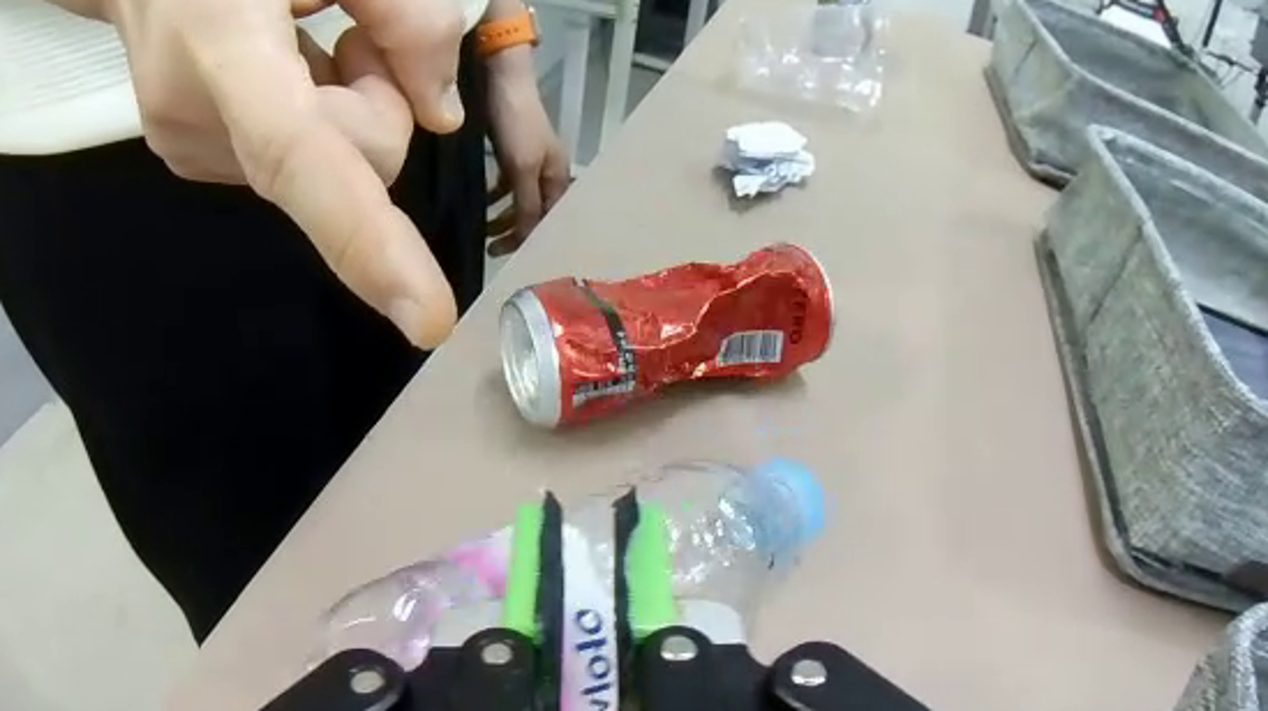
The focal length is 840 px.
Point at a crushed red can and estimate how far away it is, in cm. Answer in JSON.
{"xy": [592, 347], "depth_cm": 27.9}
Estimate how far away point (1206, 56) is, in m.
1.62
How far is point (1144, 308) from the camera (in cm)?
28.9
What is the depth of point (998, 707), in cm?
22.4
